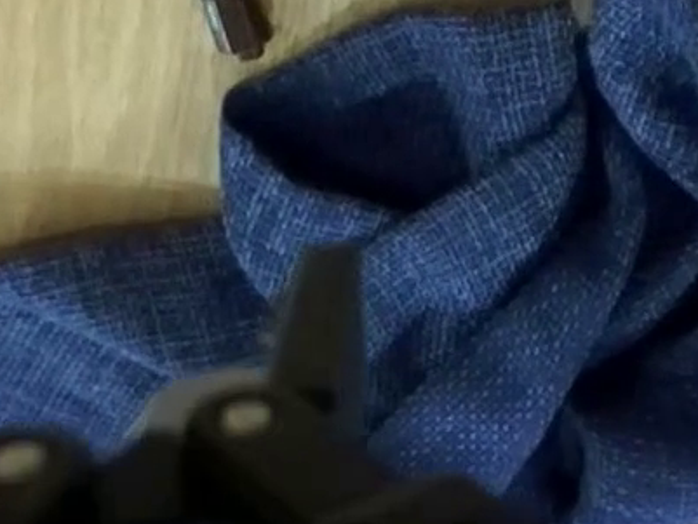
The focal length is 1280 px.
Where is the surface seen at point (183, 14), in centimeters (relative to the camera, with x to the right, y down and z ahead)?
(-5.0, -7.6, 39.2)

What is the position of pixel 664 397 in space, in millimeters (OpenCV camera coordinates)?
(99, 43, 400)

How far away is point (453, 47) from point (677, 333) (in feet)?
0.388

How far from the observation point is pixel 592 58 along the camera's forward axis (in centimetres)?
34.8

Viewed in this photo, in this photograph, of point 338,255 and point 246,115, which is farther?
point 246,115

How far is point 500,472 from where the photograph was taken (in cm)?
40.2

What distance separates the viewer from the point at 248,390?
0.393 ft

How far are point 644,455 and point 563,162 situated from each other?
0.320 feet

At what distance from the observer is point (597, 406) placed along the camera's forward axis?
1.327 feet

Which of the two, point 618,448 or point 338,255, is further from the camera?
point 618,448

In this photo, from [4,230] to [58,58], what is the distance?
7.9 centimetres

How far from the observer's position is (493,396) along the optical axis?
1.277 feet

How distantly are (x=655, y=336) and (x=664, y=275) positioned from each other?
0.031 metres

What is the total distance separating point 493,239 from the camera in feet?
1.232

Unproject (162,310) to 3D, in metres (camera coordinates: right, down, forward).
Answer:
(-0.062, 0.016, 0.441)

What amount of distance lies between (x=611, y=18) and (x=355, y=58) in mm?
85

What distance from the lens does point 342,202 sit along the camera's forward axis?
389 mm

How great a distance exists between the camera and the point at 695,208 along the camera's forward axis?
1.234 ft

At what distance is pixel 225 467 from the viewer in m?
0.111

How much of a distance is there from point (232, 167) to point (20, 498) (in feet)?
0.952
